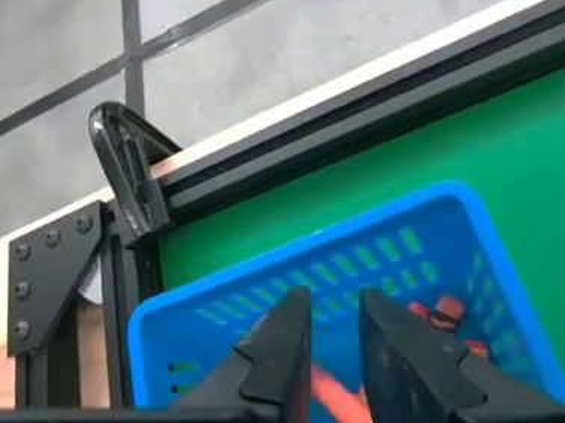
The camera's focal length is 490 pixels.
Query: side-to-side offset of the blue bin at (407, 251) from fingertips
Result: right: 2.5 cm
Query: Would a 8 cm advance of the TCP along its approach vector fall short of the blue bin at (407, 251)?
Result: nope
